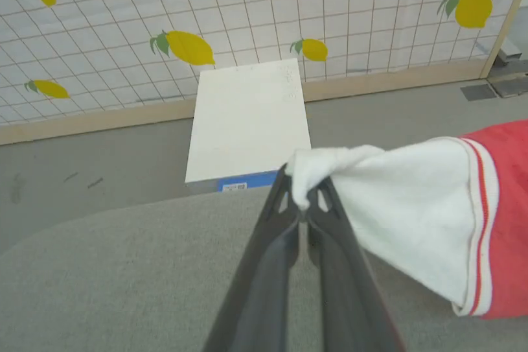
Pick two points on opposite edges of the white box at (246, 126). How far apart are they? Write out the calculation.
Physical size ≈ 22.6 cm
Endpoints: (191, 134), (306, 118)
Size in the image = √((306 - 191)² + (134 - 118)²) = 116 px
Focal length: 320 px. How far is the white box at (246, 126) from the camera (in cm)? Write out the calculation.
Distance = focal length · physical size / size in the image = 320 · 22.6 / 116 = 62.3 cm
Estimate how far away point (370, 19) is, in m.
0.654
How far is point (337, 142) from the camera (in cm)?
74.8
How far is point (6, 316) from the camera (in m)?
0.227
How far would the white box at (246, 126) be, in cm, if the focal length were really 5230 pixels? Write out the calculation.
Distance = focal length · physical size / size in the image = 5230 · 22.6 / 116 = 1018.9 cm
